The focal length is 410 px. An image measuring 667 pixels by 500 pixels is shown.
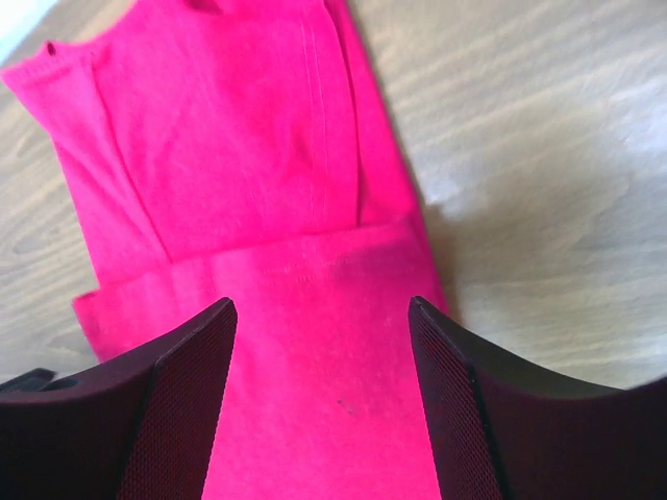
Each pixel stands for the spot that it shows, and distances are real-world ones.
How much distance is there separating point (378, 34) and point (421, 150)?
5.4cm

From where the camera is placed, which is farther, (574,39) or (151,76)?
(151,76)

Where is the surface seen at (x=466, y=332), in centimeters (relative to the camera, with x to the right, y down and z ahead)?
(3.4, 2.1, 10.7)

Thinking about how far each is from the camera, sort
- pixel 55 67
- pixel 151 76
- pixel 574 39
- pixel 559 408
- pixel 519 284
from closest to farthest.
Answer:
pixel 559 408, pixel 574 39, pixel 519 284, pixel 151 76, pixel 55 67

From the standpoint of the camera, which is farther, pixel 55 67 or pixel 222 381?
pixel 55 67

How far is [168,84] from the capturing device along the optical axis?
24.1 cm

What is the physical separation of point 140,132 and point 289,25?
0.404 feet

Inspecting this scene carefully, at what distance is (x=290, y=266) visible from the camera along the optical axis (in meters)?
0.21

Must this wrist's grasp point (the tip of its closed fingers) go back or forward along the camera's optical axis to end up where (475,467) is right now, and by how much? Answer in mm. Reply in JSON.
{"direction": "back", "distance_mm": 70}

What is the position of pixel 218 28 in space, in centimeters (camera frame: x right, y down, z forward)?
(-6.2, -11.7, 21.2)

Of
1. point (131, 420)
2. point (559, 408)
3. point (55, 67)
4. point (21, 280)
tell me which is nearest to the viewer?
point (559, 408)

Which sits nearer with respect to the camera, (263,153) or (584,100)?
(584,100)

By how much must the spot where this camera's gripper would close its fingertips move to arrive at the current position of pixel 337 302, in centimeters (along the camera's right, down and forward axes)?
(0.6, 0.5, 5.1)

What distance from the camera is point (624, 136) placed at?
0.14 m

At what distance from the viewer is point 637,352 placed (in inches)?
6.04

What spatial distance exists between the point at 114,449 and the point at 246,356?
0.17m

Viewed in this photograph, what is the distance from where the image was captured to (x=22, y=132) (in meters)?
0.33

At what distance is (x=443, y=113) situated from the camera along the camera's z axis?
17.2cm

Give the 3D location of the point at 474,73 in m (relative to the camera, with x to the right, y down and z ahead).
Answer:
(0.056, -0.072, 0.163)

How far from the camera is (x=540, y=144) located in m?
0.16

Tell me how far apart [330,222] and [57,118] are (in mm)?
228

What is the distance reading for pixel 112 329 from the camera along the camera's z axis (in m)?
0.29

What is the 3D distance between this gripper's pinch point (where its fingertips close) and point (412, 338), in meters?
0.04

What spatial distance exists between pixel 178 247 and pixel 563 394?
239 mm

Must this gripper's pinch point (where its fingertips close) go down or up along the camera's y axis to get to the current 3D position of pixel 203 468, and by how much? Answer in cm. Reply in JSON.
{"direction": "down", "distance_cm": 4.0}

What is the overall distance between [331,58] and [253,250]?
0.10 metres

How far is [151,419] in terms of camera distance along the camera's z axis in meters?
0.08
